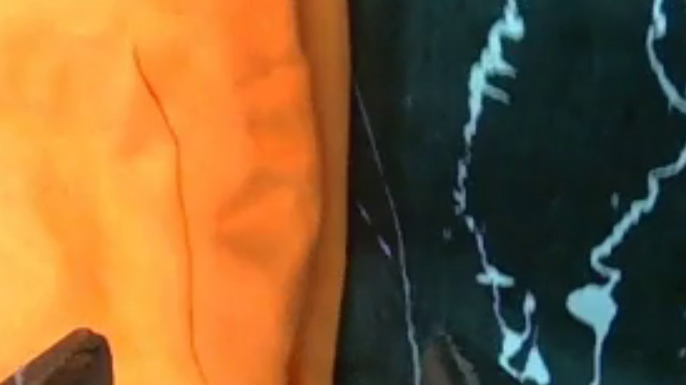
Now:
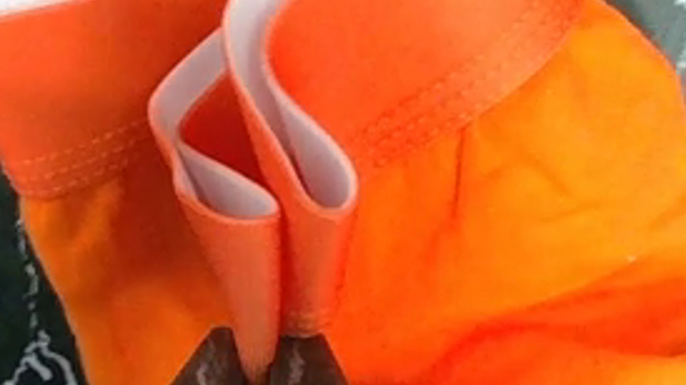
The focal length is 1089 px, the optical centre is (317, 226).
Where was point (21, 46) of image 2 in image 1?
out of view
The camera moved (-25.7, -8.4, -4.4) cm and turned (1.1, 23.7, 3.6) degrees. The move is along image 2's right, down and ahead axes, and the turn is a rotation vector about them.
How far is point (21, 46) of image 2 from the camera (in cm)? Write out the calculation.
In image 1: out of view, so can't triangulate
Depth by eye ≈ 15.2 cm
